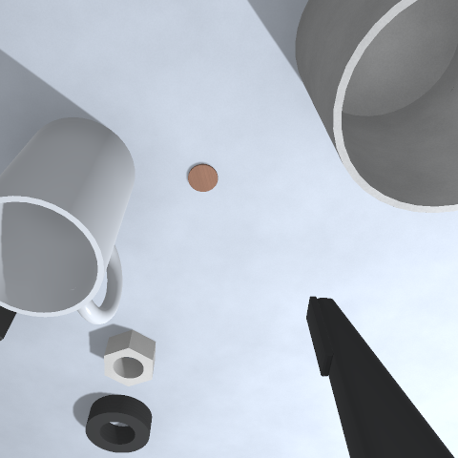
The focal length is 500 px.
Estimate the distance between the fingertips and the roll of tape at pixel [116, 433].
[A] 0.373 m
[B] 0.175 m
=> A
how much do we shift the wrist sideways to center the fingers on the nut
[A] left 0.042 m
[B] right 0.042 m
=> A
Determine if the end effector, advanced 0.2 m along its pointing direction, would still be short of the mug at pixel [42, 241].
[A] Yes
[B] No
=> B
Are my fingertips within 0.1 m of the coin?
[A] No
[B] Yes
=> A
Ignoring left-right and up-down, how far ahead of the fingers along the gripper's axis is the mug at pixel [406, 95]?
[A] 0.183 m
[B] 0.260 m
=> A
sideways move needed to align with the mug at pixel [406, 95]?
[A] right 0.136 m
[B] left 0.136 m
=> A
